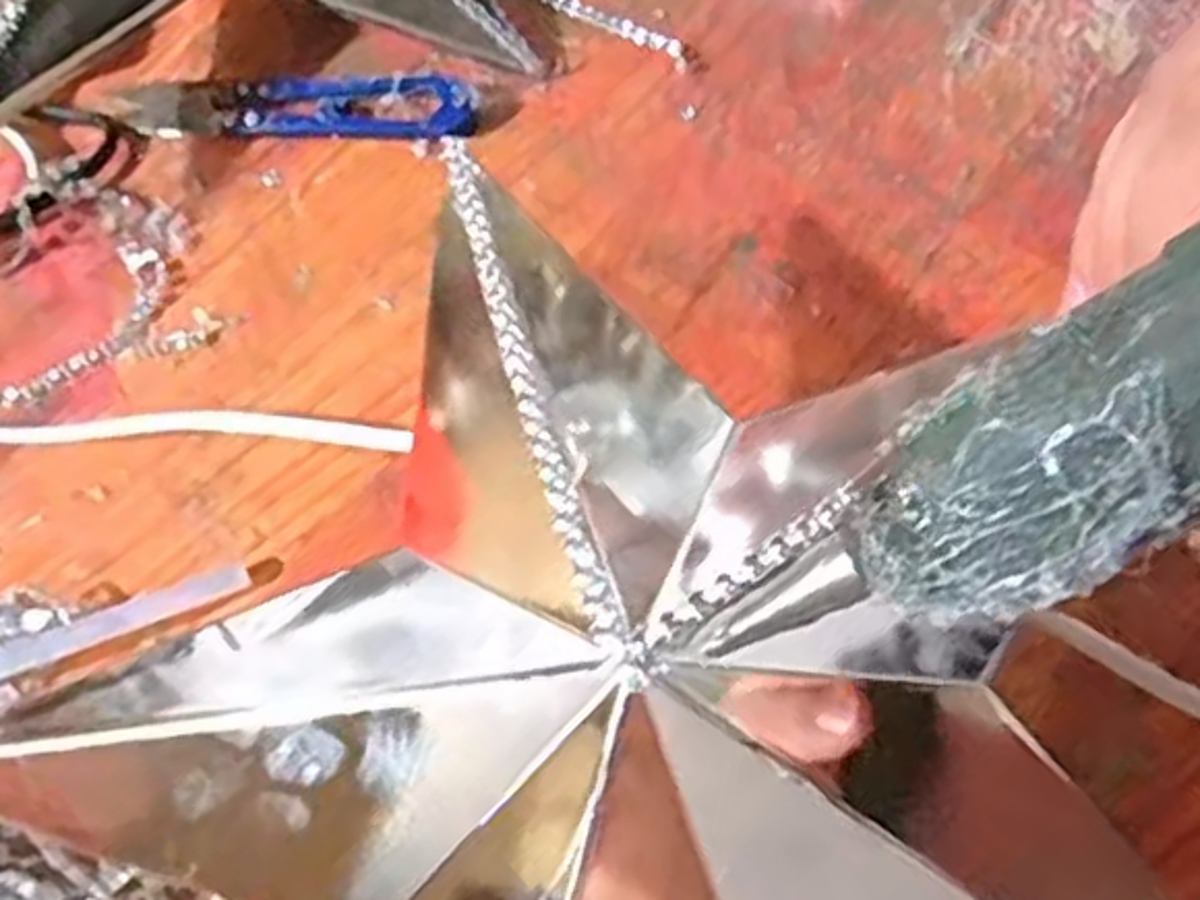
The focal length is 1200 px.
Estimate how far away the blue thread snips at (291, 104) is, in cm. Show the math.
Edges: (100, 106), (483, 106)
True size ≈ 12.0 cm
Size in the image = 483 − 100 = 383 px
Depth = focal length × true size / size in the image = 1200 × 12.0 / 383 = 37.6 cm
